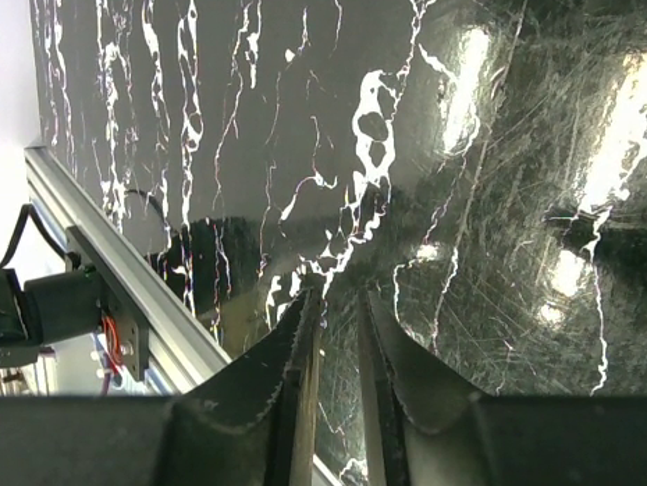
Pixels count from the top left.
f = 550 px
Give me the depth of the point at (x=427, y=392).
3 inches.
Give me the depth of the point at (x=324, y=485).
12 inches.
Give me the depth of the point at (x=210, y=173).
13 inches.
Give me the depth of the point at (x=575, y=291).
6 inches.
Give me the depth of the point at (x=569, y=174).
6 inches.
